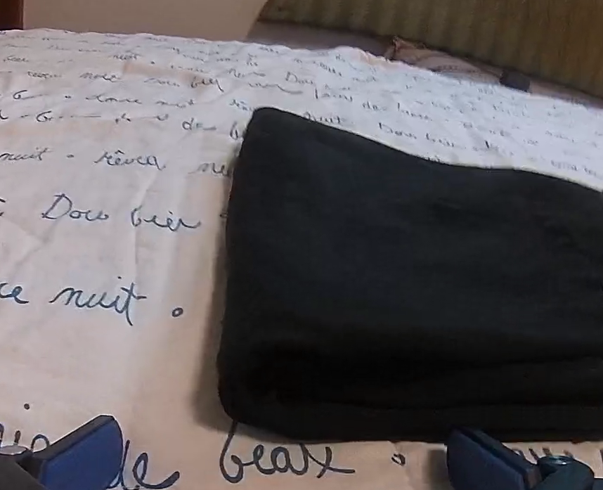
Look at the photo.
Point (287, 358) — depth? ~0.144 meters.
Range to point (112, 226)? ~0.230 meters.
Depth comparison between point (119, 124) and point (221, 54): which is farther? Point (221, 54).
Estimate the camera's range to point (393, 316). ~0.158 meters.
